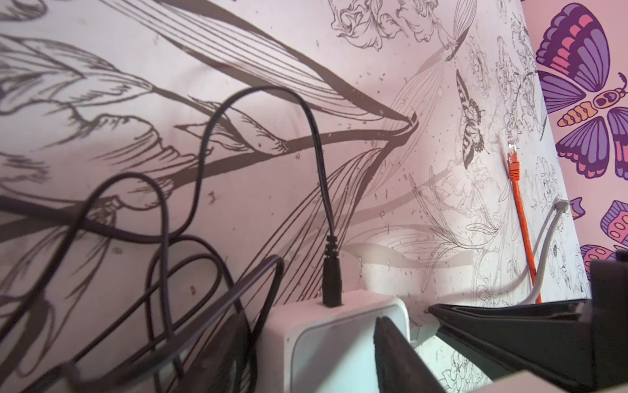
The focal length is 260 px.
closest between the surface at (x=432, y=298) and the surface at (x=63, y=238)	The surface at (x=63, y=238).
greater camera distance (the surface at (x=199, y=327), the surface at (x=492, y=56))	The surface at (x=492, y=56).
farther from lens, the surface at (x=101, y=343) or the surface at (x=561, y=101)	The surface at (x=561, y=101).
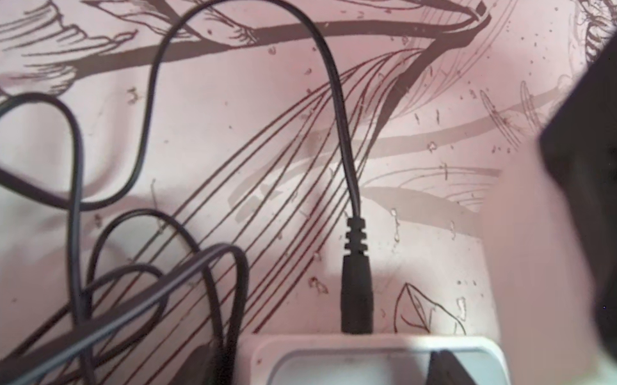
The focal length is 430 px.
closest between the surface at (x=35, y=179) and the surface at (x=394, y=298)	The surface at (x=35, y=179).
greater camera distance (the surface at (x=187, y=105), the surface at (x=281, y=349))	The surface at (x=187, y=105).
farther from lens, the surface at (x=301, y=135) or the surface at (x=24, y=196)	The surface at (x=301, y=135).
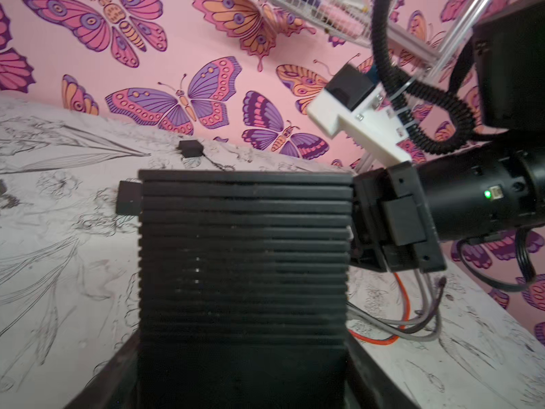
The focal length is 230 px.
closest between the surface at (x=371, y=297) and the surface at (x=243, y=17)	The surface at (x=371, y=297).
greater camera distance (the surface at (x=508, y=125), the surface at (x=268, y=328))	The surface at (x=508, y=125).
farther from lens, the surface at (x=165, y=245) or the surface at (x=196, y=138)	The surface at (x=196, y=138).
